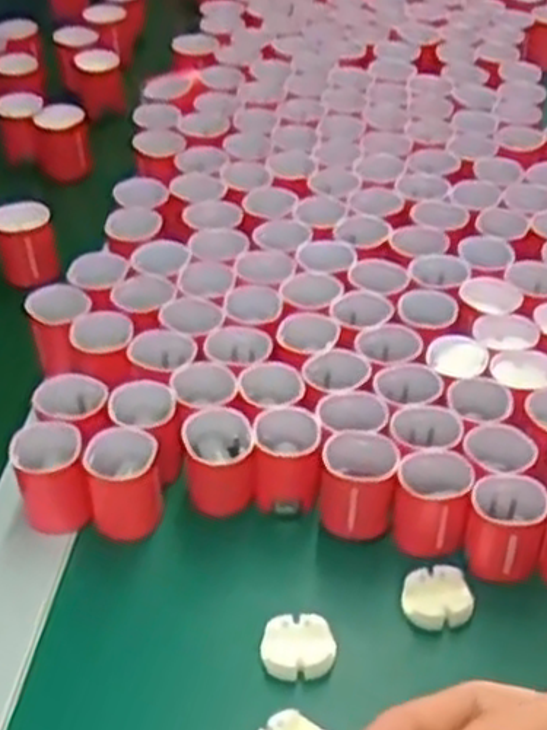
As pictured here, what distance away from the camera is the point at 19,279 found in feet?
1.970

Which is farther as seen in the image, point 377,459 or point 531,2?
point 531,2

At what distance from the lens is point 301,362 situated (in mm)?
473

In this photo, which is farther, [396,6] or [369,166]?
[396,6]

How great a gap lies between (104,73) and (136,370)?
340 mm

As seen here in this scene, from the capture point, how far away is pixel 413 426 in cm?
44.8

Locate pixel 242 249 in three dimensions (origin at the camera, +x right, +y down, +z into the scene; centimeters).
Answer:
(-1.4, -5.6, 54.4)

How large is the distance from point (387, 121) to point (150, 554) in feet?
1.089

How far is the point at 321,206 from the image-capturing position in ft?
1.882

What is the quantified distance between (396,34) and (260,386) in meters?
0.369

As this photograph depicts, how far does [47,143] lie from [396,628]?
41.3 cm

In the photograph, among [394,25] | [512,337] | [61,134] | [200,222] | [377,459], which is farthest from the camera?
[394,25]

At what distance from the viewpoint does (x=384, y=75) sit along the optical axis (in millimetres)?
703

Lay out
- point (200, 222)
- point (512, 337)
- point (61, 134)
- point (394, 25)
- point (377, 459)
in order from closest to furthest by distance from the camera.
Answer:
point (377, 459), point (512, 337), point (200, 222), point (61, 134), point (394, 25)

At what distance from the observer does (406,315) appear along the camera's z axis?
1.659 ft

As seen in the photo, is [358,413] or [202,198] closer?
[358,413]

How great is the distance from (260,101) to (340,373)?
0.261 meters

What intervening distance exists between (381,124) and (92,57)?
0.706ft

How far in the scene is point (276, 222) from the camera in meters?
0.566

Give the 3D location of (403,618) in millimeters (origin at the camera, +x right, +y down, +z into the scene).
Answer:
(51, 100, 404)

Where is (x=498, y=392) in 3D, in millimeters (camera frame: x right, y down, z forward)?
(99, 12, 463)

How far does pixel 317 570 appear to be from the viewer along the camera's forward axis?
42.0cm

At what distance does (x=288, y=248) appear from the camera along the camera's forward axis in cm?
55.0
